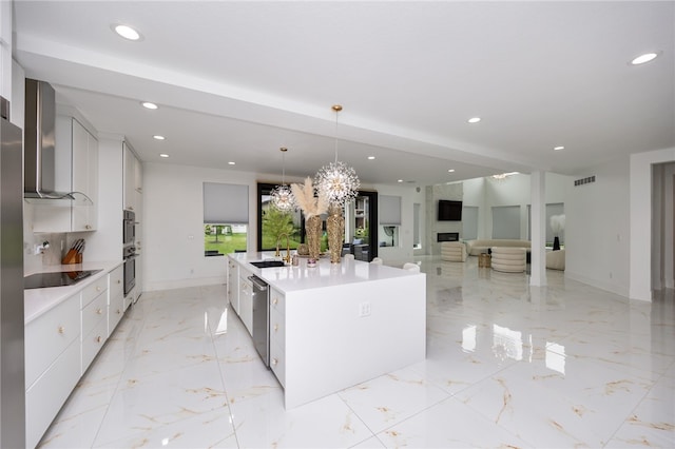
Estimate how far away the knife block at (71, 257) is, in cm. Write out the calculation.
Edge pixels: (62, 259), (82, 259)
True size ≈ 23.6 cm
Size in the image = 82 - 62 = 20 px
Focal length ≈ 280 px
Depth = focal length · true size / size in the image = 280 · 23.6 / 20 = 330.4 cm
